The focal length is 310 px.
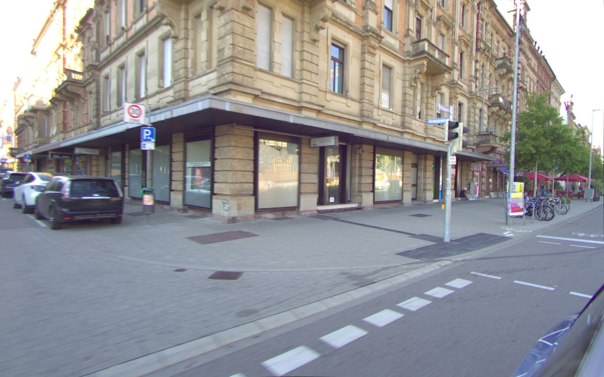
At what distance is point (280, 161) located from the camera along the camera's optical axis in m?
11.4

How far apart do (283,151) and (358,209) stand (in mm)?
4704

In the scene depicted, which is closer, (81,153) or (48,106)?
(81,153)

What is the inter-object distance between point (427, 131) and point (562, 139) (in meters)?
9.87

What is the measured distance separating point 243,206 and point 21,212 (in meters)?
9.15

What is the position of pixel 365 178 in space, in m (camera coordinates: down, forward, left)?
(-0.29, 15.23, -3.28)

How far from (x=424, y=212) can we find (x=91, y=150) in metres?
19.5

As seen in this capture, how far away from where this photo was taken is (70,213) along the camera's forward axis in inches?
334

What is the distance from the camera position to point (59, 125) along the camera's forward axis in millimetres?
27546

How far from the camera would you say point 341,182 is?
1471 centimetres

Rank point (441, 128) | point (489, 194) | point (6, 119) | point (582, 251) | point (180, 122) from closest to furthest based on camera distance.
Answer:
point (582, 251)
point (180, 122)
point (441, 128)
point (489, 194)
point (6, 119)

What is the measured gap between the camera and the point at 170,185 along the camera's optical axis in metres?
12.9

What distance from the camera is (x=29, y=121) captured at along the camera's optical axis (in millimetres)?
37645

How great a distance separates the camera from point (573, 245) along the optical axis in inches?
310

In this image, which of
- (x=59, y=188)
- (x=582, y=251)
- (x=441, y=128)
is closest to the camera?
(x=582, y=251)

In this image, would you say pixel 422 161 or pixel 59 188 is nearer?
pixel 59 188

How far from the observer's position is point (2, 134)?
60918 mm

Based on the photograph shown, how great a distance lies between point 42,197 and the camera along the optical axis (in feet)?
32.4

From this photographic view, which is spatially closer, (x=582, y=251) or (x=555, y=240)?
(x=582, y=251)

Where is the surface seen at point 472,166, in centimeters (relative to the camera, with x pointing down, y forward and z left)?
(-145, 2560, -1435)

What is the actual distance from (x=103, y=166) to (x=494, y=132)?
30.1 meters

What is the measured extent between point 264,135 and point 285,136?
0.92 m

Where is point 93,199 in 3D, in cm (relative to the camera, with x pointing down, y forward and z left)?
(40, 878, 574)
